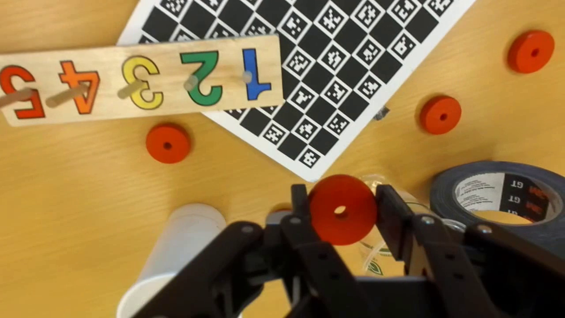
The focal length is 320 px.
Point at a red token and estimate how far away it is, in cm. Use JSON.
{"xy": [343, 229], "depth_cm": 16.8}
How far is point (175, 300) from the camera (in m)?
0.085
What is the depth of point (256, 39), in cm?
23.4
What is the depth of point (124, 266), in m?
0.345
